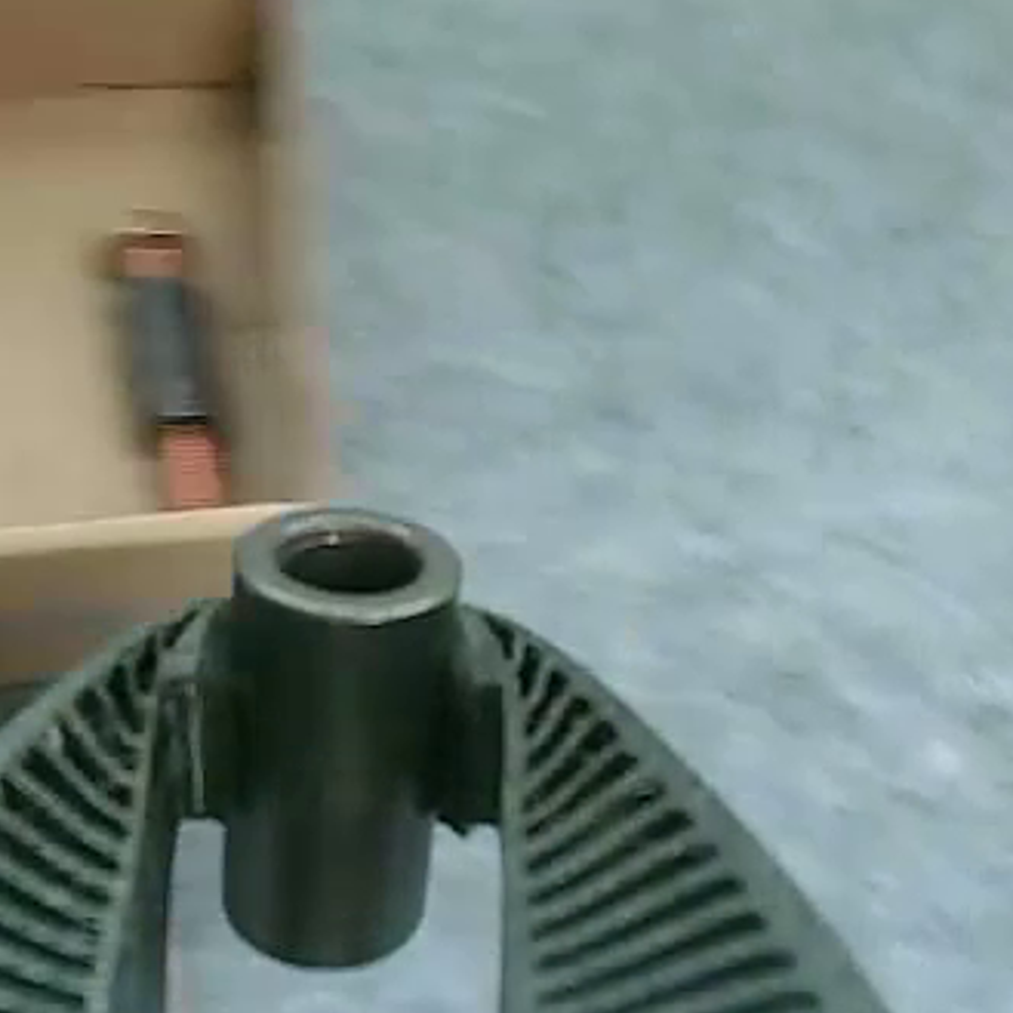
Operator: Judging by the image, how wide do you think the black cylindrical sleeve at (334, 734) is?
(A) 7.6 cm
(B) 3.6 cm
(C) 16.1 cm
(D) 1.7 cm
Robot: D
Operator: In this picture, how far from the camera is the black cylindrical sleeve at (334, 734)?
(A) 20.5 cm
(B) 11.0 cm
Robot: B
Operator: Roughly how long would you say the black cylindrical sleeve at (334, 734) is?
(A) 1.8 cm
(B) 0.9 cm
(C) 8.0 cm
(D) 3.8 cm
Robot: D
